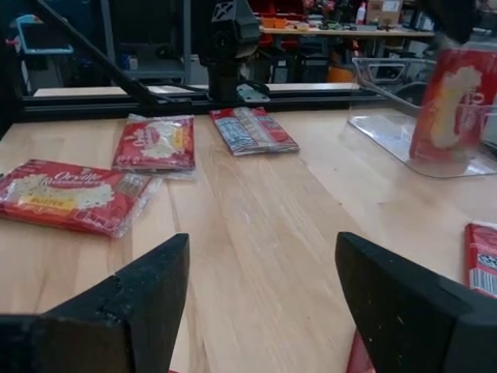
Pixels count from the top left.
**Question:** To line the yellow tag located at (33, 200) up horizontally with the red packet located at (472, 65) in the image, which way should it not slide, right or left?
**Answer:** Left

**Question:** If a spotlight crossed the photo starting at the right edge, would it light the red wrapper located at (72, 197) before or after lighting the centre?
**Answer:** After

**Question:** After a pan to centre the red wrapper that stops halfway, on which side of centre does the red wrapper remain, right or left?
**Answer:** Left

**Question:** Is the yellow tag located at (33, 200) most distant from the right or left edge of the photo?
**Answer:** Right

